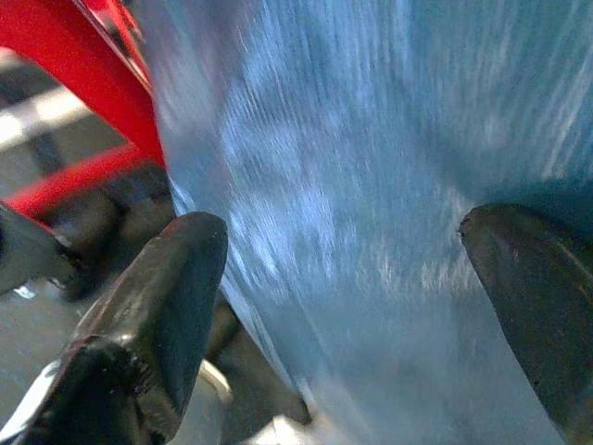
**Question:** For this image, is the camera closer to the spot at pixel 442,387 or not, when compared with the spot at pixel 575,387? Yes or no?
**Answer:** No.

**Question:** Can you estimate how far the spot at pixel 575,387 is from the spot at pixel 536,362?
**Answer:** About 1.1 centimeters.

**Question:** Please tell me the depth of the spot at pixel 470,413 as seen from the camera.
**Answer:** About 14.9 centimeters.

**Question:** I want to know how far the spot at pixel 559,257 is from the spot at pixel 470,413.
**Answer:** About 11.0 centimeters.

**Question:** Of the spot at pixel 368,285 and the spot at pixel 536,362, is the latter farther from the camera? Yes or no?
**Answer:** No.

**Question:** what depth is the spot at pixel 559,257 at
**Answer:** About 6.8 centimeters.

